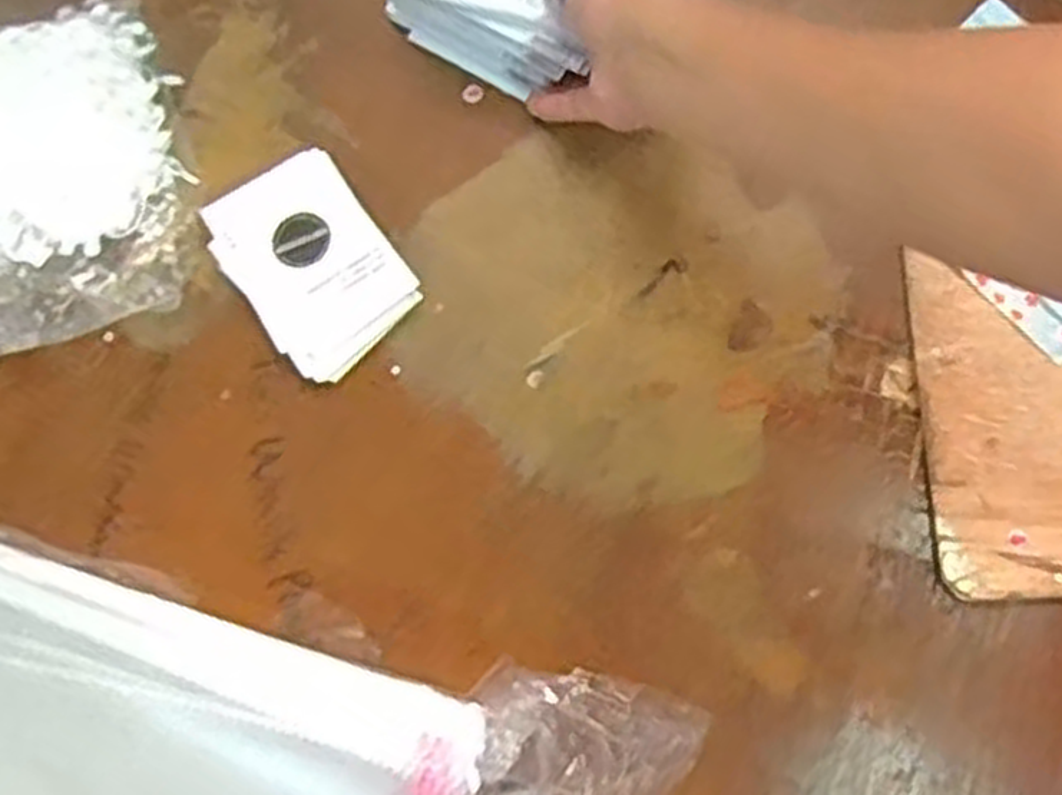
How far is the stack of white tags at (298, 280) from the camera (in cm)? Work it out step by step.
Edge pixels: (250, 179), (371, 349)
True size ~ 10.7 cm
Size in the image = sqrt((371 - 250)**2 + (349 - 179)**2) = 209 px
Focal length ~ 1090 px
Distance = focal length * true size / size in the image = 1090 * 10.7 / 209 = 55.8 cm
